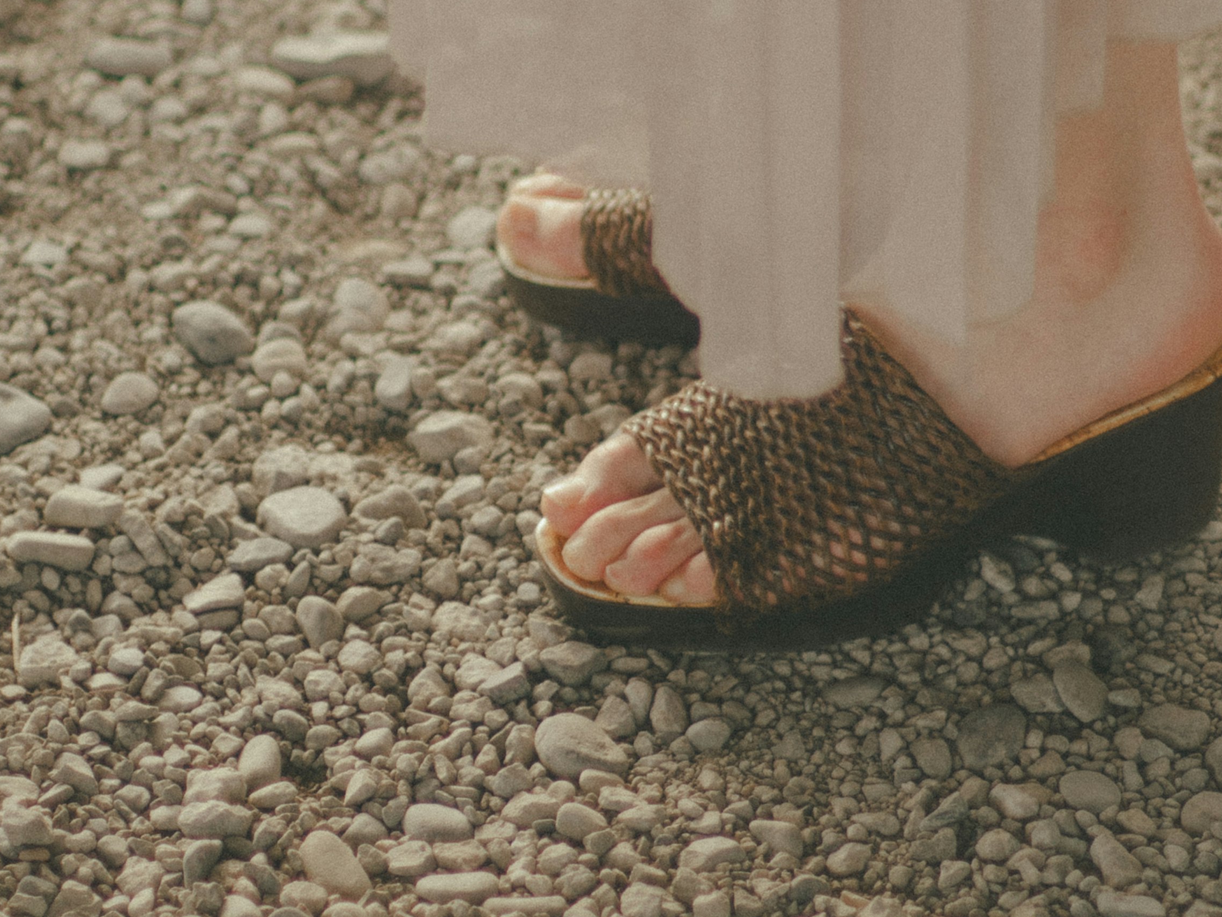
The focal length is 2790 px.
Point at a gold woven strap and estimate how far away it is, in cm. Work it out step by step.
Location: (818, 478)
Edge pixels: (670, 487), (1004, 472)
Size in the image = √((1004 - 670)² + (487 - 472)²) = 334 px
Actual size ≈ 10.8 cm
Depth = focal length · actual size / size in the image = 2790 · 10.8 / 334 = 90.2 cm
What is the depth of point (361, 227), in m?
1.109
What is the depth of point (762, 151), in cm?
77.9
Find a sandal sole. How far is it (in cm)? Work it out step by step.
Location: (1047, 496)
Edge pixels: (590, 638), (1220, 447)
Size in the image = √((1220 - 590)² + (638 - 447)²) = 658 px
Actual size ≈ 21.7 cm
Depth = focal length · actual size / size in the image = 2790 · 21.7 / 658 = 92.0 cm
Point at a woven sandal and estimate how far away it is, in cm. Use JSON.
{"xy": [889, 496], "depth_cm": 90.1}
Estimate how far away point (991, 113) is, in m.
0.784
